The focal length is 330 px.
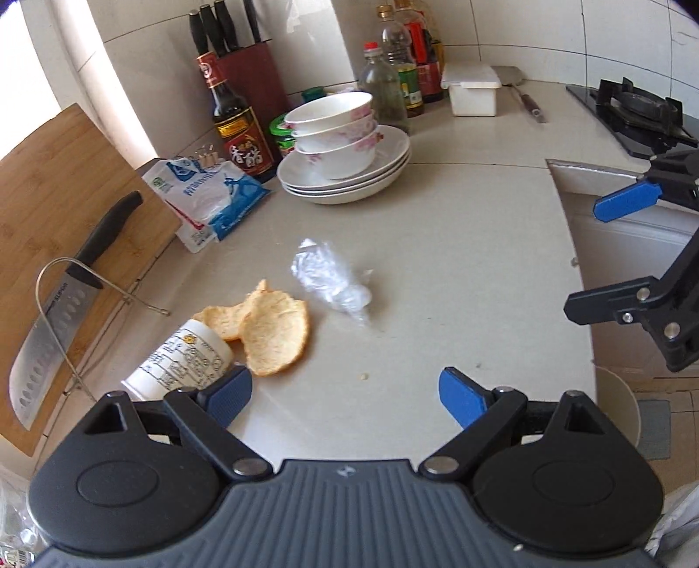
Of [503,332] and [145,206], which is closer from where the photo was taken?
[503,332]

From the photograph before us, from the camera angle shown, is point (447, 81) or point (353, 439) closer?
point (353, 439)

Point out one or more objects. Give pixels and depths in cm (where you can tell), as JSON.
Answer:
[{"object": "crumpled clear plastic wrap", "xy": [330, 278]}, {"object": "stove", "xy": [634, 114]}, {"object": "tipped-over white paper cup", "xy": [181, 363], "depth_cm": 22.5}, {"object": "blue-white bag", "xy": [210, 197], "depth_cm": 41.5}, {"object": "wire rack", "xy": [39, 287]}]

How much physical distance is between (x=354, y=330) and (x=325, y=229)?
15.4cm

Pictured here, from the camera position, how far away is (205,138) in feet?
1.68

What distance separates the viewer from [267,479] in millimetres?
55

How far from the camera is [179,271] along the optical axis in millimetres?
409

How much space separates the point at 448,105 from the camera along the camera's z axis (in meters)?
0.59

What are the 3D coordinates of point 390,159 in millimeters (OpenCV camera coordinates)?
(58, -175, 396)

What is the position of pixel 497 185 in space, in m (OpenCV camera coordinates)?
(0.189, -0.136, 0.361)

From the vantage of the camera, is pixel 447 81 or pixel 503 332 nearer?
pixel 503 332

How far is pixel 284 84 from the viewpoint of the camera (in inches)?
20.73

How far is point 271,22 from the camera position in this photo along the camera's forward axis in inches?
16.75

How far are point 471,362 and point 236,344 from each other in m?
0.21

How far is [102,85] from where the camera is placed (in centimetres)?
32.9

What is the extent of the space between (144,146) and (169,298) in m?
0.27

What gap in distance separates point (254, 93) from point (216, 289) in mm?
353

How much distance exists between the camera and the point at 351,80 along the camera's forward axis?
48.9 centimetres
